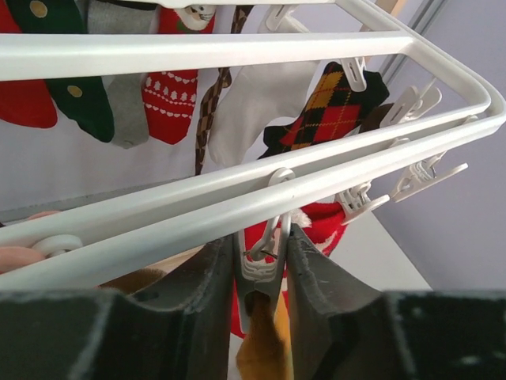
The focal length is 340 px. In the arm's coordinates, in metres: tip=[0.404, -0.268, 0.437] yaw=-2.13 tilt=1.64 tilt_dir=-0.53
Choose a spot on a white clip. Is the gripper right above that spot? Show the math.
White clip: pixel (259, 274)
Where the gripper would land: (260, 231)
Gap right in the image ≈ -0.004 m
Gap up in the image ≈ -0.027 m
Image right, in the arm's axes = (cos(yaw), sin(yaw)) = (cos(-2.13), sin(-2.13)) = (-0.531, -0.848)
Image up, in the arm's axes = (-sin(yaw), cos(yaw)) = (0.848, -0.531)
Move = gap right × image right + gap up × image up = -0.004 × (-0.531, -0.848) + (-0.027) × (0.848, -0.531) = (-0.021, 0.018) m
Target = tip + move = (0.404, -0.268) + (-0.021, 0.018) = (0.383, -0.250) m
Distance to move = √((-0.021)² + 0.018²) = 0.028 m
Lined up (within 0.02 m)? 0.028 ≥ 0.02, so no
